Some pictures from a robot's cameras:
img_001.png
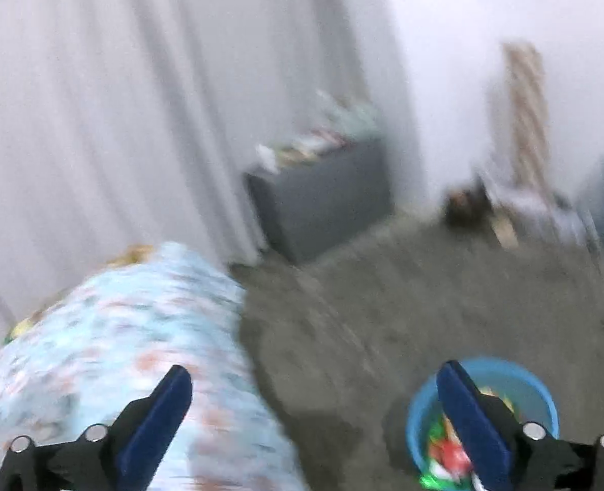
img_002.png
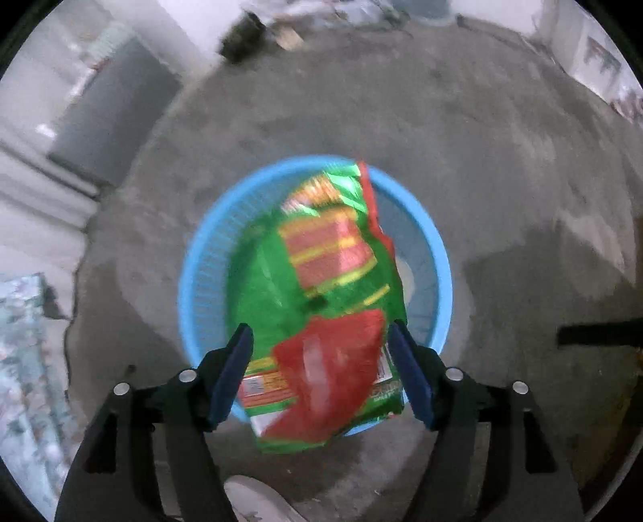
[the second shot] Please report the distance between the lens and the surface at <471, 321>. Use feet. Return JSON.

{"answer_ft": 1.2}

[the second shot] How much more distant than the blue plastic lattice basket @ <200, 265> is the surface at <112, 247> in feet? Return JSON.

{"answer_ft": 1.4}

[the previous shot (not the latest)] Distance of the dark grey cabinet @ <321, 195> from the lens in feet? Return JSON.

{"answer_ft": 4.1}

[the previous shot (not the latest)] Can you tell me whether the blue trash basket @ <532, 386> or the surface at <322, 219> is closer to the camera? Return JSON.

{"answer": "blue trash basket @ <532, 386>"}

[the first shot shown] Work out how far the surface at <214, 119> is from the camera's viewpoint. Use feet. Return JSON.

{"answer_ft": 3.8}

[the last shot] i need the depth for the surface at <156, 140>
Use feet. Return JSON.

{"answer_ft": 2.4}

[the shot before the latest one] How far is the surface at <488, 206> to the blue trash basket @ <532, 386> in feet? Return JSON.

{"answer_ft": 3.1}

